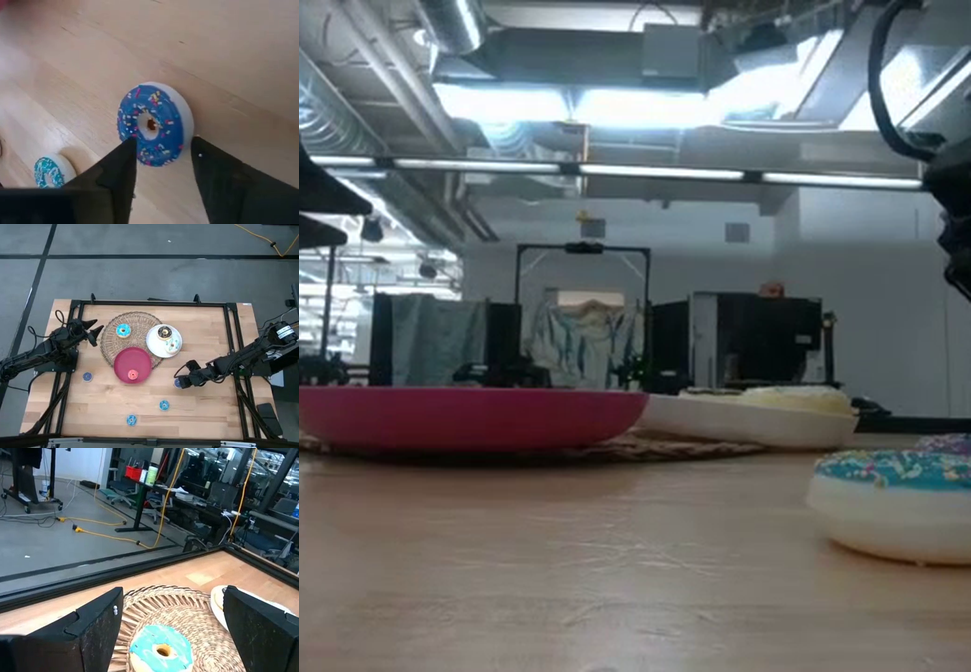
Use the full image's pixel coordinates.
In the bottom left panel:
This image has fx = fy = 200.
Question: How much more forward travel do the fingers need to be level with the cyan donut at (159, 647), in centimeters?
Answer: 10.2 centimeters

